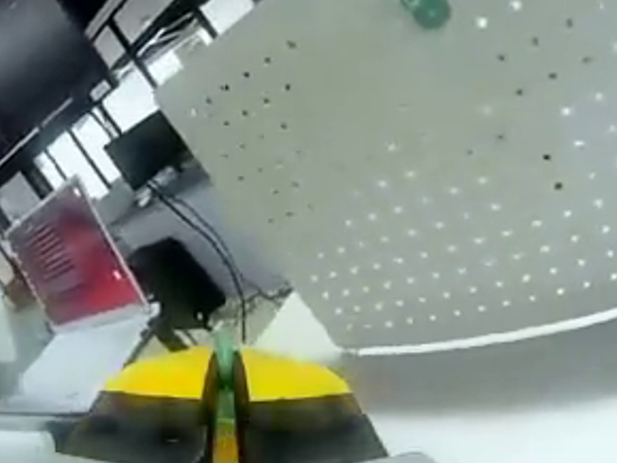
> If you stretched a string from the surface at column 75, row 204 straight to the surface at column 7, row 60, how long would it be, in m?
0.256 metres
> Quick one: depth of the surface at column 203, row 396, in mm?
87 millimetres
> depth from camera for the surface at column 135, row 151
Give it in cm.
264.8 centimetres
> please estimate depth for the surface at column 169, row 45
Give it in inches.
161.3 inches
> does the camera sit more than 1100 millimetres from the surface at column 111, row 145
yes
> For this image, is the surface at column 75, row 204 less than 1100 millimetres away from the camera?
yes
